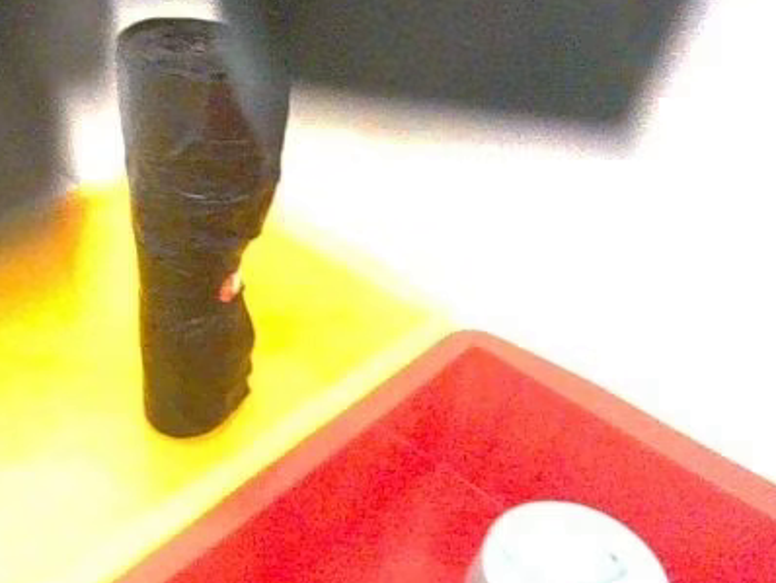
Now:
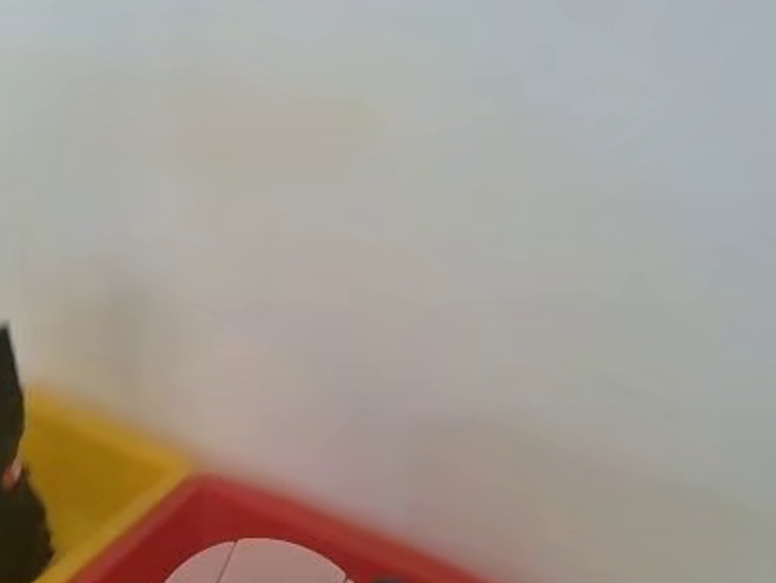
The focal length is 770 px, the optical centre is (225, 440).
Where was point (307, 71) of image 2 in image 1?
out of view
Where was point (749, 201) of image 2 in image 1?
out of view
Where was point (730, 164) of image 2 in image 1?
out of view
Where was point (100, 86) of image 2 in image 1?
out of view
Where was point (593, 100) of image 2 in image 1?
out of view
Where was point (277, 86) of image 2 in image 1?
out of view
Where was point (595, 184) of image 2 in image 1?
out of view
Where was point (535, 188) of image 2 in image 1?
out of view
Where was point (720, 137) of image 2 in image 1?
out of view
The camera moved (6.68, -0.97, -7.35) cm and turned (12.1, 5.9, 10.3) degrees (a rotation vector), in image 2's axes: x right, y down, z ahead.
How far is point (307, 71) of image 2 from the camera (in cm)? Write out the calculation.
In image 1: out of view, so can't triangulate
Depth ≈ 29.4 cm
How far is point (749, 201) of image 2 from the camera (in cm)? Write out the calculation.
In image 1: out of view, so can't triangulate
Depth ≈ 22.3 cm
